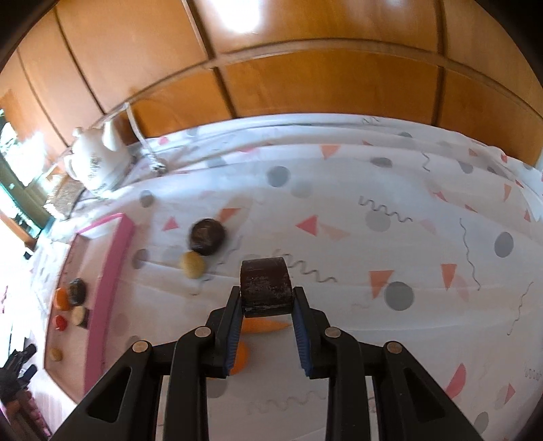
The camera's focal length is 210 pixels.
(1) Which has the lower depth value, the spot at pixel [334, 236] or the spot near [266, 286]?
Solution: the spot near [266, 286]
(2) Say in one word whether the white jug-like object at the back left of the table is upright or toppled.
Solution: Upright
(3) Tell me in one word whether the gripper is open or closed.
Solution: Closed
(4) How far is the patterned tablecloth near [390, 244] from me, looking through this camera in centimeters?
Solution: 18.7 cm
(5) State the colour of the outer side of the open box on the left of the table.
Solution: The outer side of the box is pink.
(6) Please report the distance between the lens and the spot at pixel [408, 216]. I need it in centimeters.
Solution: 19.8 cm
